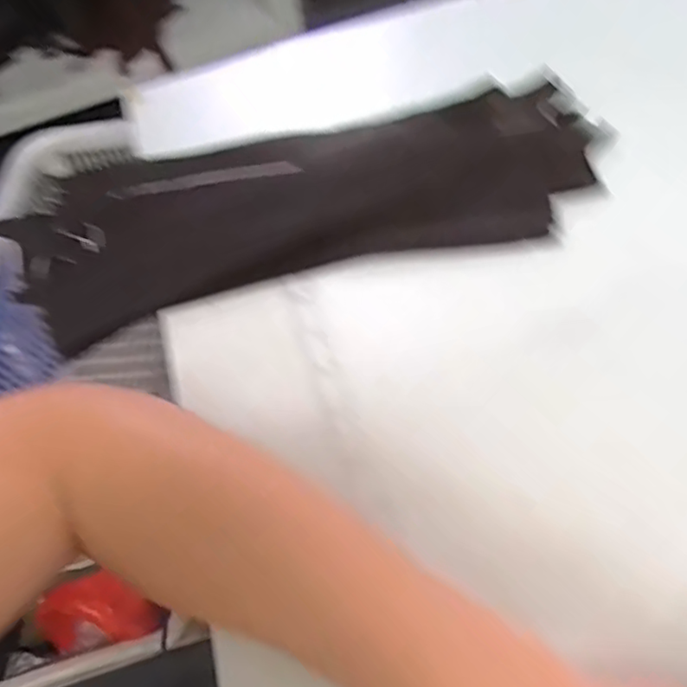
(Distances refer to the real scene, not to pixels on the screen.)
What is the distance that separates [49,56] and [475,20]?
1435mm

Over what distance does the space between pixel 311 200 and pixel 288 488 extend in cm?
17.5

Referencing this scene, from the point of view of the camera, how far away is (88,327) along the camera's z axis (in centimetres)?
35.5

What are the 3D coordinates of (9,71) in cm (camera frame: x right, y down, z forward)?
(-84.9, -69.2, 157.9)

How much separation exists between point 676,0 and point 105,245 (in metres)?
0.457

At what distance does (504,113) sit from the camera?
1.233 ft

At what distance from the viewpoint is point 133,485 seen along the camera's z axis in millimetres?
244

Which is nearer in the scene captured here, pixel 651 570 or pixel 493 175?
pixel 651 570

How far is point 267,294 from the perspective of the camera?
34.4 centimetres

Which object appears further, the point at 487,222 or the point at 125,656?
the point at 125,656

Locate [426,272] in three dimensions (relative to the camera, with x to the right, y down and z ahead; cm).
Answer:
(4.6, -3.9, 33.9)

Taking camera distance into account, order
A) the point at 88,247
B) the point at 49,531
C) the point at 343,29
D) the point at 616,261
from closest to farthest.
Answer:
the point at 49,531
the point at 616,261
the point at 88,247
the point at 343,29

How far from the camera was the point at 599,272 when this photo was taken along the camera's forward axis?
32.9 cm

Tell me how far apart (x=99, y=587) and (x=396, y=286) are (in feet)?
2.121

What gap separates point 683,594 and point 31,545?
9.52 inches

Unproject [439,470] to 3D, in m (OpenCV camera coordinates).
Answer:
(0.043, 0.057, 0.276)

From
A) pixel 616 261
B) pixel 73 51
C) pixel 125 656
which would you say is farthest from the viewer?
pixel 73 51

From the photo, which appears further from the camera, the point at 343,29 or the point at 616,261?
the point at 343,29

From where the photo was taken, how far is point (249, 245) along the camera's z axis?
0.358 meters

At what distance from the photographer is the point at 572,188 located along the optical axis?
359 mm

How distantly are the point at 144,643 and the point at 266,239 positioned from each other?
0.670m

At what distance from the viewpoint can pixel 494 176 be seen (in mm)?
355

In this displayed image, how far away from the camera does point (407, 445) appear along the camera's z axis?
11.24 inches
